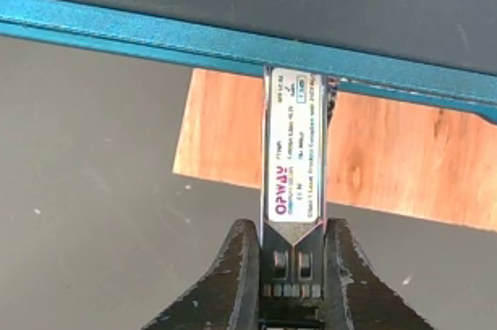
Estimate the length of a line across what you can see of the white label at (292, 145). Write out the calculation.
Real span ~ 1.1 cm
Edges: (268, 145), (320, 146)
Apparent span = sqrt((320 - 268)**2 + (146 - 145)**2) = 52 px
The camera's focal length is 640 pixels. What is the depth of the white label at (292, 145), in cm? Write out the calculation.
Distance = focal length * real span / apparent span = 640 * 1.1 / 52 = 13.5 cm
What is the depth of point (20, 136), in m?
0.392
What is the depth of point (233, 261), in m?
0.115
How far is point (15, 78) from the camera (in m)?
0.394
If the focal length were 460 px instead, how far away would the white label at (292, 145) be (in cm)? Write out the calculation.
Distance = focal length * real span / apparent span = 460 * 1.1 / 52 = 9.7 cm
